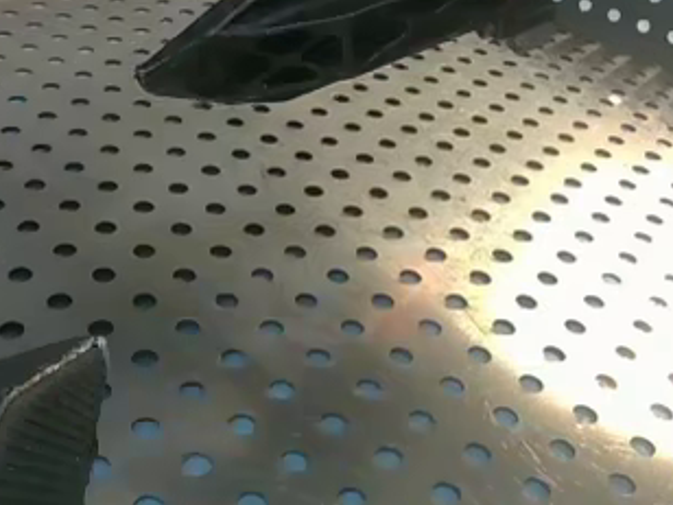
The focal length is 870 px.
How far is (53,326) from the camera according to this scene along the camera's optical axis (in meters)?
0.205

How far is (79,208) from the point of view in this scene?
0.803ft

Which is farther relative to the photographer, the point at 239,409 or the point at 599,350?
the point at 599,350

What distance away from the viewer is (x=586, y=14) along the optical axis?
0.422 meters

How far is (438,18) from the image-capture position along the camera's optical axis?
6.94 inches

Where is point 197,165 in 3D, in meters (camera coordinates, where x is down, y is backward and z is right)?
(-0.028, -0.272, -0.044)

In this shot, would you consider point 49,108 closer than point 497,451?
No

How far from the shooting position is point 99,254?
230mm

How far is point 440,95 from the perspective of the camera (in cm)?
34.2

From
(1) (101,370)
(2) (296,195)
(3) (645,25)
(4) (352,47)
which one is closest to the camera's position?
(1) (101,370)

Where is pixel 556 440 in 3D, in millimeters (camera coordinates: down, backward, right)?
(44, -200, 51)

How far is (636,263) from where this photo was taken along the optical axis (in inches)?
10.59

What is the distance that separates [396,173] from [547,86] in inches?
4.43

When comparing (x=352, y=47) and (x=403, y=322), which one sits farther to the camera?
(x=403, y=322)

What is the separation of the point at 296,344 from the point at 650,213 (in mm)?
147

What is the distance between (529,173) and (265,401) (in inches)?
5.89

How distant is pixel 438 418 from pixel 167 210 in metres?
0.103

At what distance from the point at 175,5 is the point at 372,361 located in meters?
0.222

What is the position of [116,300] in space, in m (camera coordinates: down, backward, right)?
(0.012, -0.217, -0.056)

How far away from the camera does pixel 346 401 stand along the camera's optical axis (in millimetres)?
200

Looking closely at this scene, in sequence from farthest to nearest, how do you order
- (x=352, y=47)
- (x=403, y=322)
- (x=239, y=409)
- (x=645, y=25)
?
(x=645, y=25) > (x=403, y=322) > (x=239, y=409) > (x=352, y=47)

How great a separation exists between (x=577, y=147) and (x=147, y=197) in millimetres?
165

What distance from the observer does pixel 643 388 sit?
0.725ft
